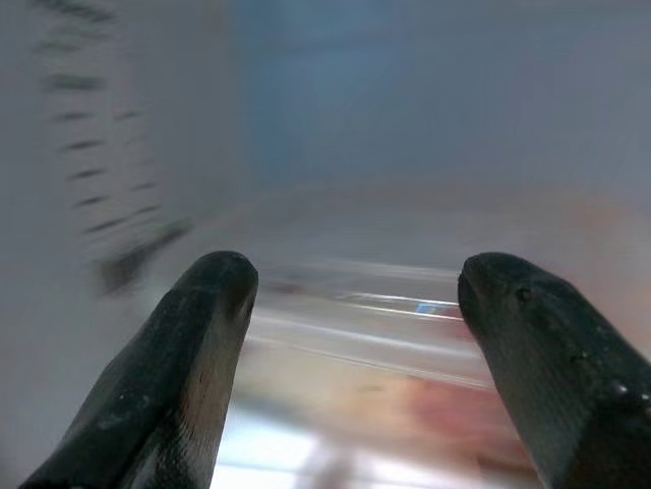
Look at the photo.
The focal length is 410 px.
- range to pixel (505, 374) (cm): 8.1
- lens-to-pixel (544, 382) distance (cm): 6.7
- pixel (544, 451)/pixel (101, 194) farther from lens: pixel (101, 194)
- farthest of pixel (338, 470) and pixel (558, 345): pixel (338, 470)
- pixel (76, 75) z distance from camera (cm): 15.7
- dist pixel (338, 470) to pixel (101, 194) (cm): 14.8
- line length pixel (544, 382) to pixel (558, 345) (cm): 0.8
